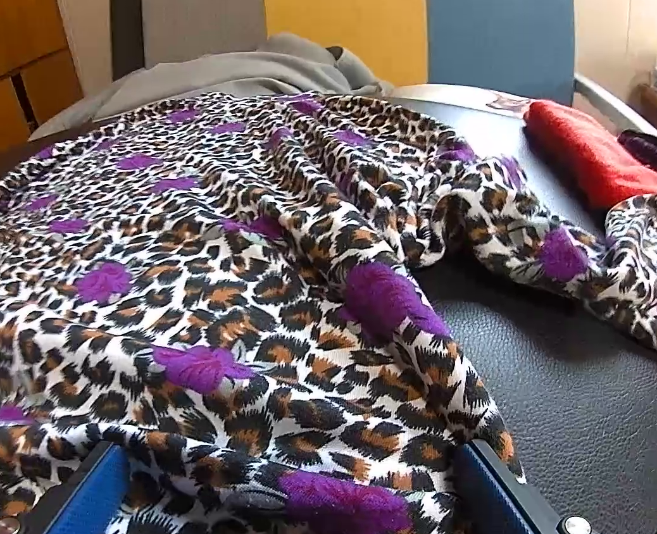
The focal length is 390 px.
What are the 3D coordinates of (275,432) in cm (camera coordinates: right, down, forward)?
(-1.6, 5.0, 11.0)

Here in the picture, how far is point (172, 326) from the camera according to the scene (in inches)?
5.78

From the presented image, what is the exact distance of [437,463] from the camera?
10.0 centimetres

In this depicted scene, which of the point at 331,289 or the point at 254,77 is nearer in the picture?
the point at 331,289

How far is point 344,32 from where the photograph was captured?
0.792m

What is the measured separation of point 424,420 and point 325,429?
0.102 ft

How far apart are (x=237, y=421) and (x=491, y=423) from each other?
3.04 inches

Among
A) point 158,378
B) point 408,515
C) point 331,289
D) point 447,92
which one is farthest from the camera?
point 447,92

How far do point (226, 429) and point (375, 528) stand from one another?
0.055 meters

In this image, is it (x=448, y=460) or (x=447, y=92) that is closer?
(x=448, y=460)

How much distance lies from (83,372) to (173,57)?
1074 mm

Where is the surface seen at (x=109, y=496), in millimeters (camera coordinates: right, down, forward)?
(-57, 59, 77)

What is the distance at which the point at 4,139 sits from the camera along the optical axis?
0.931 meters

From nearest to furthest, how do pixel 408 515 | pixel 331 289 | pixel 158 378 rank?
pixel 408 515, pixel 158 378, pixel 331 289

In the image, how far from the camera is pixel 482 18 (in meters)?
0.713

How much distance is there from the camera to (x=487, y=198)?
0.185 meters

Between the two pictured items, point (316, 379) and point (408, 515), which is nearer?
point (408, 515)

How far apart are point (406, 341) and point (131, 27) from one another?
129.1 centimetres

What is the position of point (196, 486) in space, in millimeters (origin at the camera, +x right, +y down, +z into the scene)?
(-35, 58, 88)

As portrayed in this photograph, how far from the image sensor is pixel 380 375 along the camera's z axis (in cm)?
12.8

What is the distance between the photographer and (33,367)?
121mm

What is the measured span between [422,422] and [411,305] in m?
0.039

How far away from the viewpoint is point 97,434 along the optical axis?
0.301 feet
